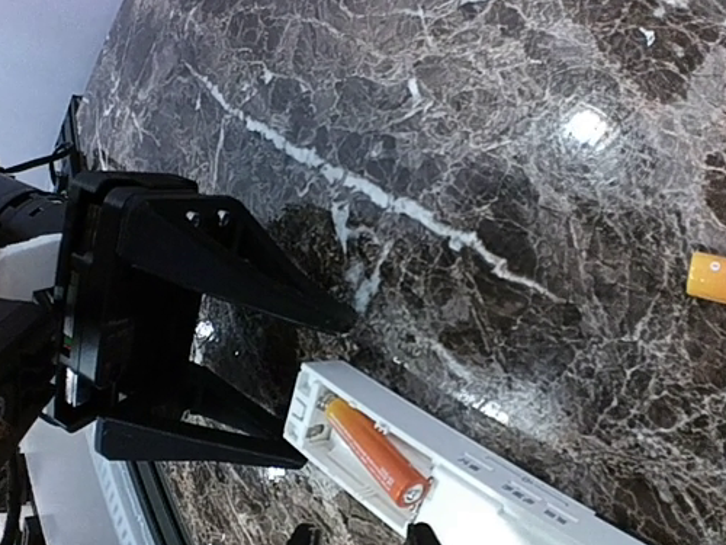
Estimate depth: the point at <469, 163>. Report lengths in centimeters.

14.9cm.

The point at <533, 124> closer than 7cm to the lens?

Nope.

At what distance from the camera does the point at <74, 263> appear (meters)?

0.147m.

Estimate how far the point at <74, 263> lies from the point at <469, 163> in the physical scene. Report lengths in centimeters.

13.2cm.

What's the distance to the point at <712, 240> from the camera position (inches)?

3.9in.

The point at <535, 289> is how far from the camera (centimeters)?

13.1cm.

